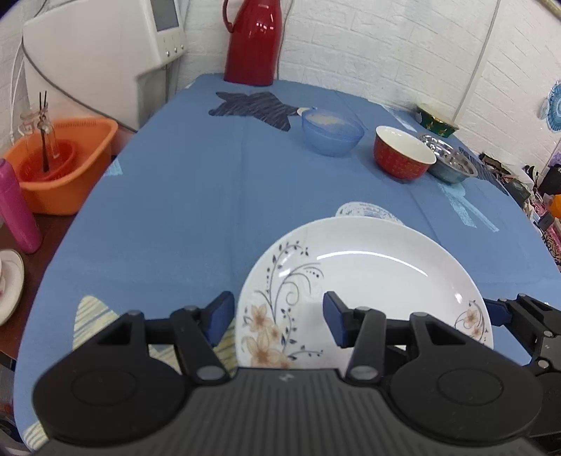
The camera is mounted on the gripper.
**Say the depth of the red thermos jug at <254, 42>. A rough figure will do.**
51 cm

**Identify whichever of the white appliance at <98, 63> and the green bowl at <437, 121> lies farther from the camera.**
the green bowl

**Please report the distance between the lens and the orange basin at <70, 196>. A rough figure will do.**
37 cm

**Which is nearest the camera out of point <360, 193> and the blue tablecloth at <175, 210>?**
the blue tablecloth at <175, 210>

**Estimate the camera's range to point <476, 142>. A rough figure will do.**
84 cm

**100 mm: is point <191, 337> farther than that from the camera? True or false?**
false

